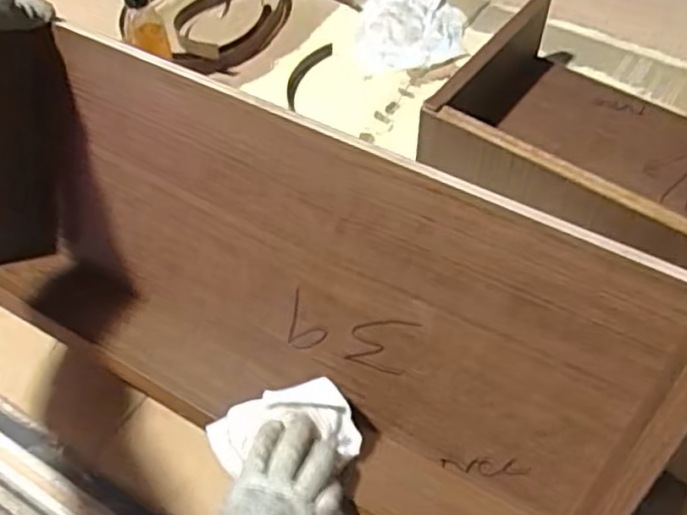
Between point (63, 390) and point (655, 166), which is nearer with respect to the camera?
point (63, 390)

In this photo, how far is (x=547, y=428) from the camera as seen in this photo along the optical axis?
1.876 feet

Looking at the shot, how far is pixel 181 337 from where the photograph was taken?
732 millimetres

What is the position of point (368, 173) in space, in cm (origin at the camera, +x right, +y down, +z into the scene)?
(2.0, -6.8, 56.7)

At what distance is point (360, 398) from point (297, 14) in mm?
724

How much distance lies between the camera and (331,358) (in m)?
0.661

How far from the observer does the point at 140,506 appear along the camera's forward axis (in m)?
0.667

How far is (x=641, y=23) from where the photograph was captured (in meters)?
1.140

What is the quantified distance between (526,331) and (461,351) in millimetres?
64

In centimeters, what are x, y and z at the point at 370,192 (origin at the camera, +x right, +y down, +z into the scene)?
(2.2, -5.3, 57.2)

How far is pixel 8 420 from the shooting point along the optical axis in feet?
2.388

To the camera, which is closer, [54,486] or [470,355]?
[470,355]

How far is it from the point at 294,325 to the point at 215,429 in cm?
12.6

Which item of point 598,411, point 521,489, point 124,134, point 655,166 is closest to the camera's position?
point 598,411

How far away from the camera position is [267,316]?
0.683 m

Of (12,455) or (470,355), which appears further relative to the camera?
(12,455)

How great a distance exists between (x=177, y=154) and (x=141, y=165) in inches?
2.10

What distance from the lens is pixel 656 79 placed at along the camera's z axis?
0.999 metres

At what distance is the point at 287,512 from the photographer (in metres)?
0.530

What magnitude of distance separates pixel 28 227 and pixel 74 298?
10.3cm

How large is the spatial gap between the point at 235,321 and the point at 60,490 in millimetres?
255

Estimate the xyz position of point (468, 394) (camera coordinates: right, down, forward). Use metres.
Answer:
(0.111, 0.123, 0.599)

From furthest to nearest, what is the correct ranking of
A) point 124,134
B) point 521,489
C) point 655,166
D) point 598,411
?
point 655,166 > point 124,134 > point 521,489 > point 598,411
